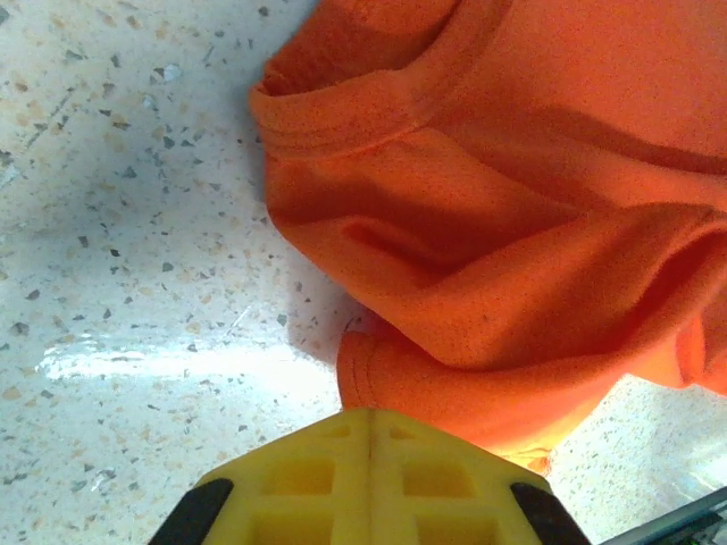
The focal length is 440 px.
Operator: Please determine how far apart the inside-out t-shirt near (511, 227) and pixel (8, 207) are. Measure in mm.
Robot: Straight line: 123 mm.
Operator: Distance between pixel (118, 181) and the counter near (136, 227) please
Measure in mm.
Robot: It's about 12 mm.
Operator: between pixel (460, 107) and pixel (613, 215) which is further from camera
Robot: Pixel (460, 107), by depth.
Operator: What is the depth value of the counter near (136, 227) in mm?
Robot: That's 111 mm.
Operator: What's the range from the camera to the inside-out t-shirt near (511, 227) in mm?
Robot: Approximately 124 mm.
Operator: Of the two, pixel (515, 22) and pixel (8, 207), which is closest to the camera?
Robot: Pixel (8, 207) is closer.
